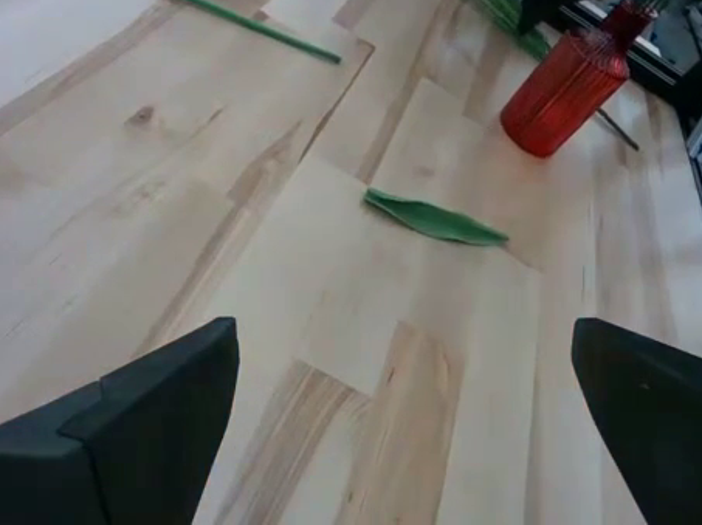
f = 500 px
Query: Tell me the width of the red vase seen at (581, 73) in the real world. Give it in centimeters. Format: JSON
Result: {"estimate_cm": 5.5}
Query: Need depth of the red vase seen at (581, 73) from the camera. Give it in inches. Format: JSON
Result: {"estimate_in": 14.4}
